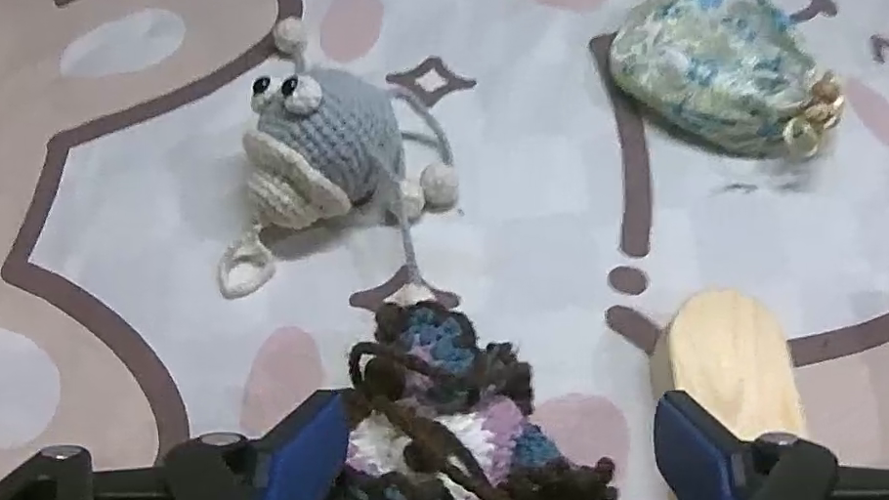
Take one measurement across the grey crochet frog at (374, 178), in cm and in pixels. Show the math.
Physical size ≈ 8.0 cm
Edges: (245, 155), (458, 194)
Size in pixels = √((458 − 245)² + (194 − 155)²) = 217 px
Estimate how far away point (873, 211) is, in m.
0.300
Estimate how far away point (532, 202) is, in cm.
28.4
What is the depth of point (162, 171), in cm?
27.6
